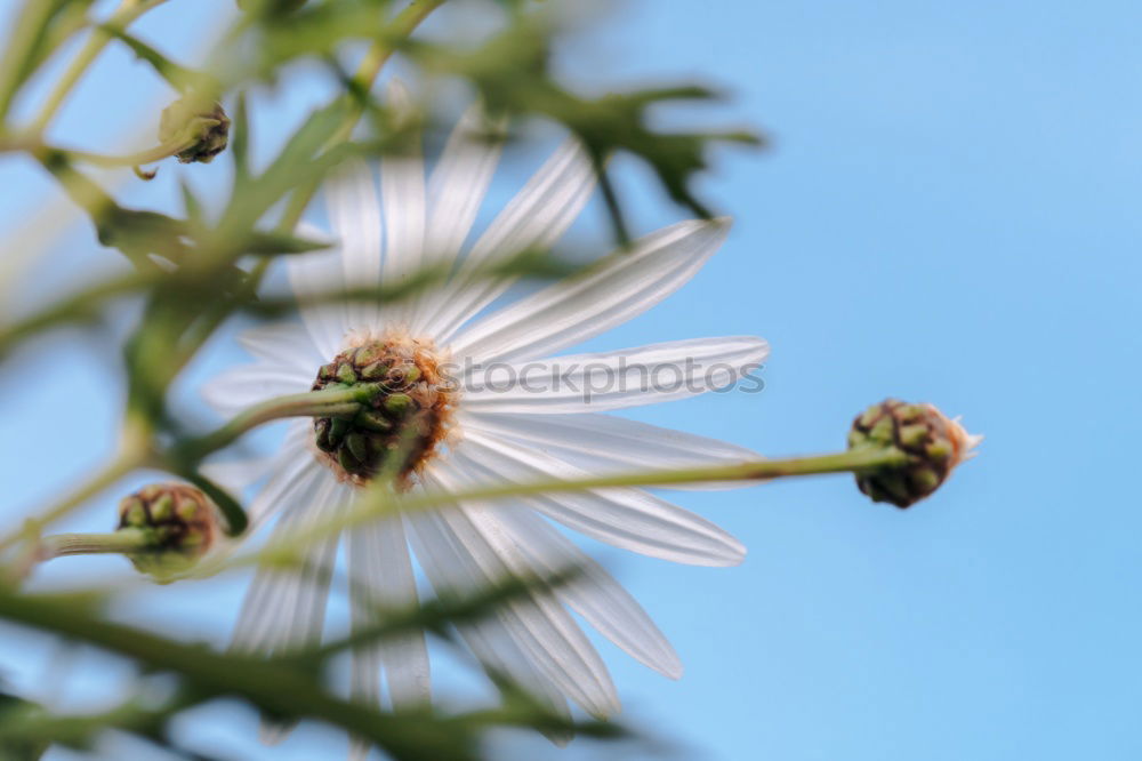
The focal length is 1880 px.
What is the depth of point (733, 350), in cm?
18.1
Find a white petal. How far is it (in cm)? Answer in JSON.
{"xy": [614, 377], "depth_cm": 18.8}
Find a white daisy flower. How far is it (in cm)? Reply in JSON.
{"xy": [483, 425], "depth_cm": 19.9}
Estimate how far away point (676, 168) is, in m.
0.115
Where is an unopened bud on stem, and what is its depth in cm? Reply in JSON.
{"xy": [916, 443], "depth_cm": 14.5}
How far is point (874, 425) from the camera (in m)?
0.145
